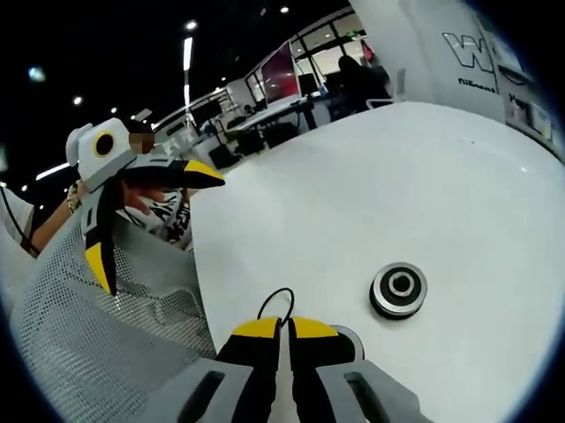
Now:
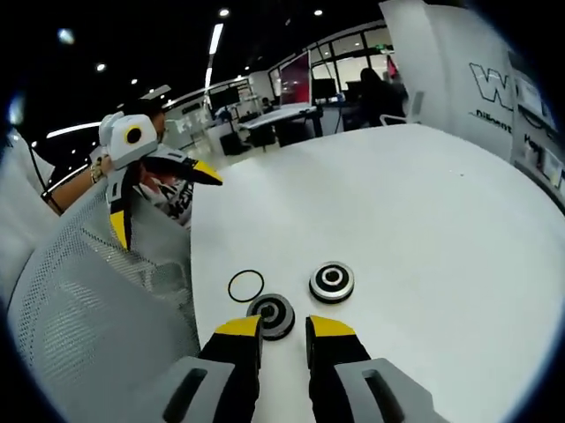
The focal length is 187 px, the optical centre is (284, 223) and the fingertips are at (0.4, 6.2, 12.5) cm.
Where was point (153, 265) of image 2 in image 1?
[155, 299]
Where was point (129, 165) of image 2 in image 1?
[105, 183]
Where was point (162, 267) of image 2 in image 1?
[169, 297]
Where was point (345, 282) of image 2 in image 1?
[418, 290]
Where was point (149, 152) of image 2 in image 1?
[127, 162]
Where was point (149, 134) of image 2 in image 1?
[123, 140]
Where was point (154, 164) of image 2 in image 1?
[135, 177]
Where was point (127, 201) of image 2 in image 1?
[108, 230]
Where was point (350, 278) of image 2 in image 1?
[423, 283]
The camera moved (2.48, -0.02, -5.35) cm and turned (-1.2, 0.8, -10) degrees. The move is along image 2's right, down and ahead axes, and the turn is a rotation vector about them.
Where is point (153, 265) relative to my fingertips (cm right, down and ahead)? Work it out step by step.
Match in image 1: (155, 299)
Lens distortion: too large to triangulate
Depth ≈ 20.2 cm
Right of the camera ≈ -17.8 cm
Down from the camera ≈ 5.7 cm
Offset = (right, down, depth) - fingertips = (-17.8, 5.7, 20.2) - (0.4, 6.2, 12.5) = (-18.2, -0.5, 7.7) cm
If I closed now, would that point be between the fingertips? no
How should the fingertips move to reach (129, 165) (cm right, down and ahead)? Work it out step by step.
Match in image 1: (105, 183)
Lens distortion: too large to triangulate
Depth ≈ 18.0 cm
Right of the camera ≈ -21.3 cm
Down from the camera ≈ -8.1 cm
Offset = (right, down, depth) - fingertips = (-21.3, -8.1, 18.0) - (0.4, 6.2, 12.5) = (-21.7, -14.3, 5.5) cm
If I closed now, would that point be between the fingertips? no
